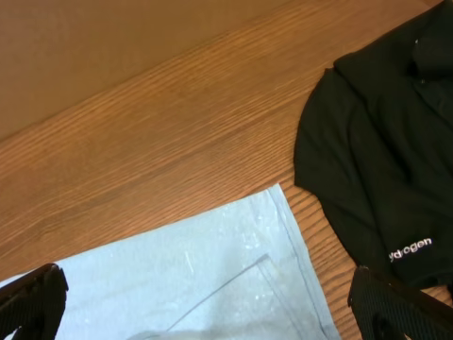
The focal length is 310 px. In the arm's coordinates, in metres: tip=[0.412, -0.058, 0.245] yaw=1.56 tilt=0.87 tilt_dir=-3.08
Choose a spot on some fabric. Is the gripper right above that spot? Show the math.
Fabric: pixel (209, 278)
Going straight down, the gripper lands at: (230, 302)
Gap right in the picture ≈ -0.022 m
Gap up in the picture ≈ 0.025 m
Picture right, in the arm's axes = (cos(yaw), sin(yaw)) = (cos(1.56), sin(1.56)) = (0.011, 1.000)
Picture up, in the arm's axes = (-sin(yaw), cos(yaw)) = (-1.000, 0.011)
Move = gap right * picture right + gap up * picture up = -0.022 * (0.011, 1.000) + 0.025 * (-1.000, 0.011) = (-0.025, -0.022) m
New position = tip + move = (0.412, -0.058) + (-0.025, -0.022) = (0.387, -0.080) m
Distance to move = sqrt((-0.025)^2 + (-0.022)^2) = 0.033 m
Lined up (within 0.02 m)? 0.033 >= 0.02, so no
